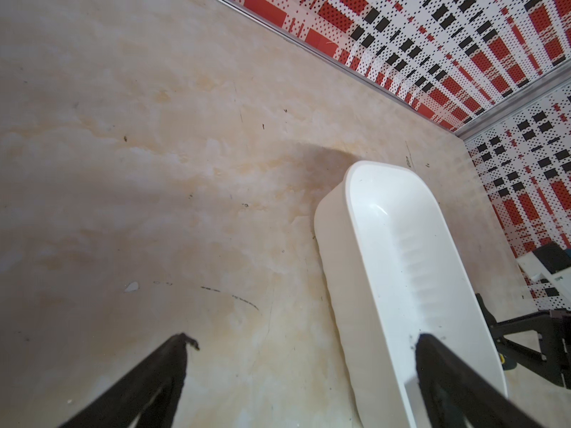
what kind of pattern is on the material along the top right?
it has a woven-looking check pattern in red, black and white.

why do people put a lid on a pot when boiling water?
the lid keeps the heat in, so the water boils faster.

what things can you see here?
a white container, a tabletop, checked material, dark gripper fingers, and a black and white device at the right

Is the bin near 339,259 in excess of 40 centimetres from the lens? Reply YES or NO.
NO

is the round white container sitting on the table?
the white container isn't round, it's a long shape with rounded corners.

